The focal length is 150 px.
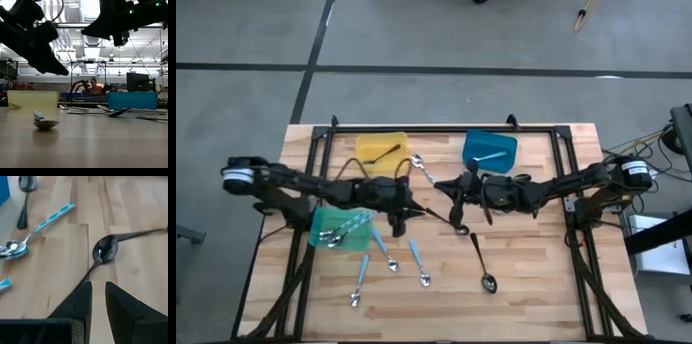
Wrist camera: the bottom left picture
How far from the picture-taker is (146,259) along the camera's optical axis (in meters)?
0.261

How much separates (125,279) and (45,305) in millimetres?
125

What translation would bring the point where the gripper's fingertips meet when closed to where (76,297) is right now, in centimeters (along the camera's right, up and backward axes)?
(-1.5, 0.1, 3.0)

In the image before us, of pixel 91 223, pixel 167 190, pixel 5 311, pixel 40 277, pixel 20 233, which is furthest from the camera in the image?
pixel 167 190

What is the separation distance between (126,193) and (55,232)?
0.231 m

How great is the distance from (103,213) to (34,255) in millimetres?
178

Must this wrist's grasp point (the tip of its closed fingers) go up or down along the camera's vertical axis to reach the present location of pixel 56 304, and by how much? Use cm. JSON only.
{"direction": "down", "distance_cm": 3.9}

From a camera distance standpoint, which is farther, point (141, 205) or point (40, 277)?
point (141, 205)

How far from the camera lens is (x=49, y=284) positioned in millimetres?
220

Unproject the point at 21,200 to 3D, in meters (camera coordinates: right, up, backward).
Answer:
(-0.143, 0.136, -0.346)

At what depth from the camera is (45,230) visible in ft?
0.950

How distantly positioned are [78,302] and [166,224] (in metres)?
0.329

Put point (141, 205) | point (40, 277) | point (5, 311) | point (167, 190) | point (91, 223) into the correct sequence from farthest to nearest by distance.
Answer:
point (167, 190)
point (141, 205)
point (91, 223)
point (40, 277)
point (5, 311)

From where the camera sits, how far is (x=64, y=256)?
252mm

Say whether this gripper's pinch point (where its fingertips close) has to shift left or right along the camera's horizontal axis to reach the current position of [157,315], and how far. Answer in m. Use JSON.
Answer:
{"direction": "right", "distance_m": 0.018}

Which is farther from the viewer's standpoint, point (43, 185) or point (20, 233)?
point (43, 185)

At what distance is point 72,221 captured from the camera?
0.311m

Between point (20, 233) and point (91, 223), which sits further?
point (91, 223)

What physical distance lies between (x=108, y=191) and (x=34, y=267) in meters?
0.289

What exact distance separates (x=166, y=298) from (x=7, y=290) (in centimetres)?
22.7

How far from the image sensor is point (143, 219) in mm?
333

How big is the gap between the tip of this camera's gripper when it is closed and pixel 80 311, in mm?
48

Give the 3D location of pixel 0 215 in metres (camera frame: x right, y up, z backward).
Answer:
(-0.171, 0.092, -0.309)

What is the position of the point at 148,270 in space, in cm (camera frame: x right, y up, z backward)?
(10.5, -1.7, -24.7)

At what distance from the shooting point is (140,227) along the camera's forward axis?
31.4 centimetres

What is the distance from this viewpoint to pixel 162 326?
0.138ft

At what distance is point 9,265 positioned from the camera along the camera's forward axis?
23.5 cm
